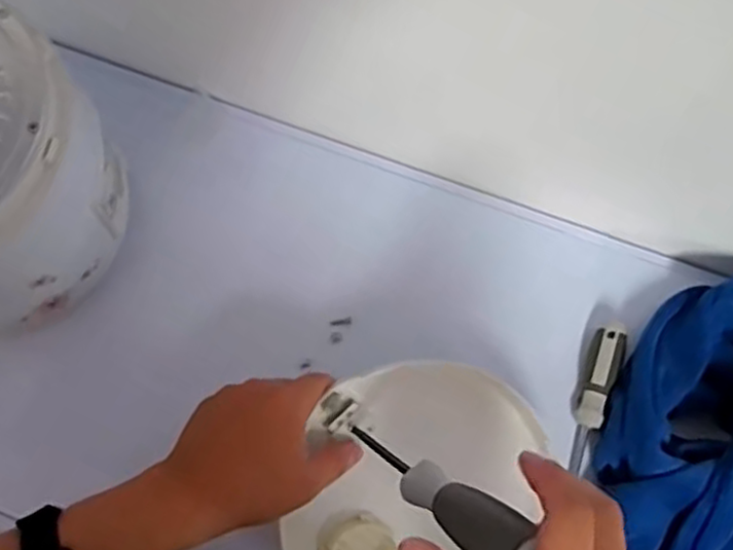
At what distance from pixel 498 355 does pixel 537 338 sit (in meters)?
0.037

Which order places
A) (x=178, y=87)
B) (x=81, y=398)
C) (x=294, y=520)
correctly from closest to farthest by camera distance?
(x=294, y=520) → (x=178, y=87) → (x=81, y=398)

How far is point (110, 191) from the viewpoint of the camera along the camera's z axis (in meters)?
0.541

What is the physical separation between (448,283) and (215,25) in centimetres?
30.1

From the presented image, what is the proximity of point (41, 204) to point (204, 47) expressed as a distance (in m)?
0.254

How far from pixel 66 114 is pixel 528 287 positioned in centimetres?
38.6

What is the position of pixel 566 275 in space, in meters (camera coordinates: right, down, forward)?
(0.170, 0.001, 0.639)

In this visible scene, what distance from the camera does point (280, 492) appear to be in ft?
1.482

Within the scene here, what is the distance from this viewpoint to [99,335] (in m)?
0.952

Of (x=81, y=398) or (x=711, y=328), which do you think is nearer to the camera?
(x=711, y=328)

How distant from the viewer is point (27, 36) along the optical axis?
461 mm

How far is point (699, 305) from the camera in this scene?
0.600 m

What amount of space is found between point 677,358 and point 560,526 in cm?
31.2

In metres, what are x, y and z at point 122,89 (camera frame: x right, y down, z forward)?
(-0.213, -0.160, 0.637)

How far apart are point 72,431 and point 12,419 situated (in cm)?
7.9

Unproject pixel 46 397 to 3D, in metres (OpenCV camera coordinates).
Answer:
(-0.416, 0.160, 0.933)

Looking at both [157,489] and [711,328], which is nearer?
[157,489]

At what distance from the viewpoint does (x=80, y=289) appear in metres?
0.570

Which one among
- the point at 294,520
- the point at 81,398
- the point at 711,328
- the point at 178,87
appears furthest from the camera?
the point at 81,398

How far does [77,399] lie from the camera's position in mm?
955

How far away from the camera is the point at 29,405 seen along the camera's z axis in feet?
3.020

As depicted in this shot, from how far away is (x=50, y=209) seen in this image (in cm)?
46.5

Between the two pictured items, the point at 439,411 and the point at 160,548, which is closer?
the point at 160,548
